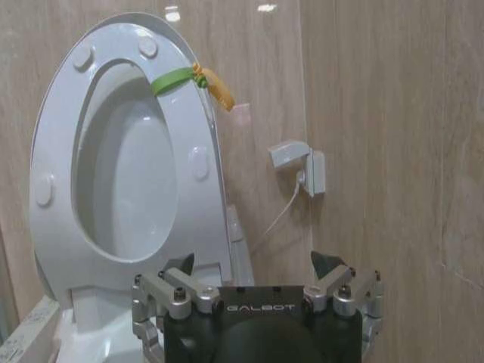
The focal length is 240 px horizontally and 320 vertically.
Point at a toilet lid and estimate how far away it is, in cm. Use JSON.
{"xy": [126, 184], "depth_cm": 56.5}
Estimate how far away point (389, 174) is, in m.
0.44
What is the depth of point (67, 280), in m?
0.49
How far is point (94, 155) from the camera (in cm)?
53.3
